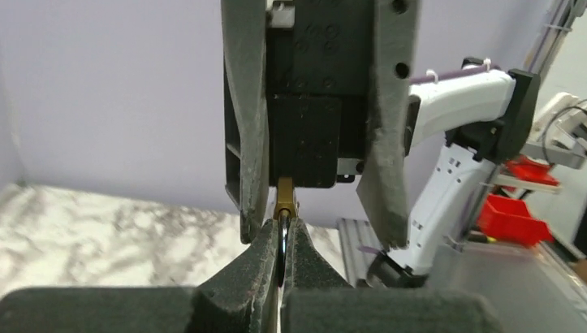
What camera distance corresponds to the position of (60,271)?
589 mm

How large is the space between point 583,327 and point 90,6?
114.4 cm

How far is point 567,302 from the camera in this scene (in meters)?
0.736

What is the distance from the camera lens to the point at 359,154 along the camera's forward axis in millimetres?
192

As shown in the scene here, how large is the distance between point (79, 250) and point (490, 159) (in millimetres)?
695

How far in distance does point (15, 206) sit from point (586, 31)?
103.24 inches

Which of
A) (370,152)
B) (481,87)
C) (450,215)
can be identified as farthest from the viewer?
(450,215)

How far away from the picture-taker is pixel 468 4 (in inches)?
25.91

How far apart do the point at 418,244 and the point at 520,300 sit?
1.342 ft

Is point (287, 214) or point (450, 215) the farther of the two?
point (450, 215)

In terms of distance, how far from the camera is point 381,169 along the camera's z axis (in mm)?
133

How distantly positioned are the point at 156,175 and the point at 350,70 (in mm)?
735

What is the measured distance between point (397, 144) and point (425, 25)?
0.632 metres

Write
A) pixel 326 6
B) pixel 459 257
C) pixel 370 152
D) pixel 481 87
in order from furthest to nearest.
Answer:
pixel 459 257, pixel 481 87, pixel 326 6, pixel 370 152

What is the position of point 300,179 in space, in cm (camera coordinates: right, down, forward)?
(0.4, 0.7, 19.1)

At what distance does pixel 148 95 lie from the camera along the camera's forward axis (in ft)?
2.437

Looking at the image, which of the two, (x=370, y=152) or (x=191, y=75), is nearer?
(x=370, y=152)

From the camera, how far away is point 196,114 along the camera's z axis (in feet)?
2.492

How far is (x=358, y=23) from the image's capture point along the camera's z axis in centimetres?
17.4

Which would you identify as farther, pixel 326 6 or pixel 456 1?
pixel 456 1

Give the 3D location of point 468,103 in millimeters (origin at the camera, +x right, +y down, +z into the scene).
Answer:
(192, -69, 383)

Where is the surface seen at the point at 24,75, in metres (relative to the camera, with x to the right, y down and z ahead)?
(-0.545, -0.185, 0.729)

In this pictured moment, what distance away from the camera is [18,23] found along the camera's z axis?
27.09 inches
